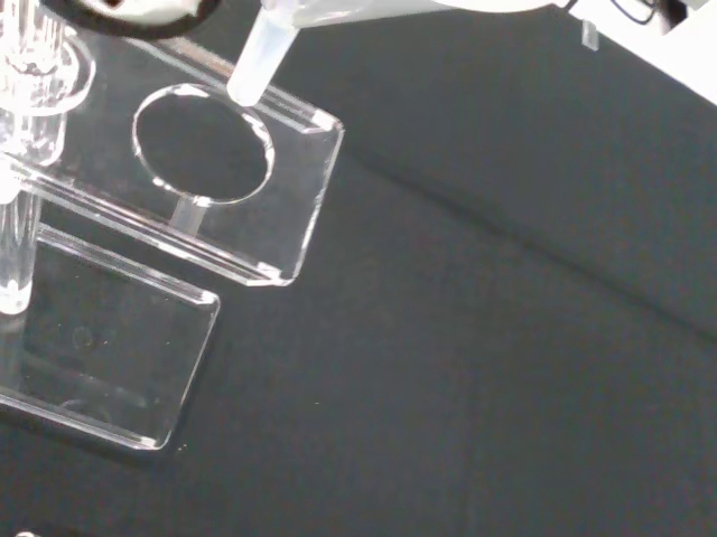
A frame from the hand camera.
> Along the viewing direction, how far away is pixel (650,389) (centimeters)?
54.8 centimetres
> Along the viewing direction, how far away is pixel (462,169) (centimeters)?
56.3 centimetres
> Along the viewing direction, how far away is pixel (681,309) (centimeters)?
61.1 centimetres
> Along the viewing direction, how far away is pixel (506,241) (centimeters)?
54.9 centimetres
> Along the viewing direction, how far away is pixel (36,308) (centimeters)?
36.3 centimetres
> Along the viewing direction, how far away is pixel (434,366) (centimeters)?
46.3 centimetres
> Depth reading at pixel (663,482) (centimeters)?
51.1 centimetres
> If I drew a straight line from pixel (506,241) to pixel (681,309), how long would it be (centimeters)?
18.7 centimetres
